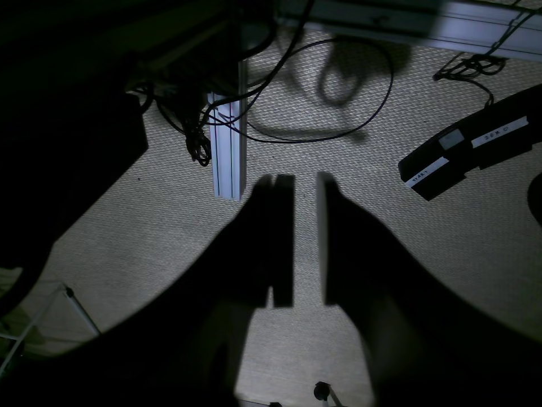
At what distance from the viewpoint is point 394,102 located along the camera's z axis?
0.593 meters

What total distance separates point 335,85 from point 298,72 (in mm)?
75

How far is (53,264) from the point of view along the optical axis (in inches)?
45.27

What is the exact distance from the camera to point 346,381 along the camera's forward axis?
1.339 meters

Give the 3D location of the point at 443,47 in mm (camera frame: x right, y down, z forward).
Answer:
(286, -258, 485)

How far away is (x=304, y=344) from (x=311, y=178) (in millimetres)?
772

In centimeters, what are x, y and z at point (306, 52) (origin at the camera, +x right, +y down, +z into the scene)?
(6.7, -28.0, 57.2)

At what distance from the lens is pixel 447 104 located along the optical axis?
1.889 feet

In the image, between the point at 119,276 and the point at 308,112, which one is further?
the point at 119,276

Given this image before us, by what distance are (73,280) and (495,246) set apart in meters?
1.376

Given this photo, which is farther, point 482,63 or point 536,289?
point 536,289

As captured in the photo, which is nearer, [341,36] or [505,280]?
[341,36]

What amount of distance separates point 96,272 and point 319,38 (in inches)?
41.34

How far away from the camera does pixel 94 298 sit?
124.3cm

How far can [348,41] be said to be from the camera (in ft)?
1.794

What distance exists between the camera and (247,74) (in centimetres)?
61.0

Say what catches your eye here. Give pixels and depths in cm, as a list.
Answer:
- aluminium post (228, 147): 67.8 cm

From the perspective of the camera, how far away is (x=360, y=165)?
2.267ft
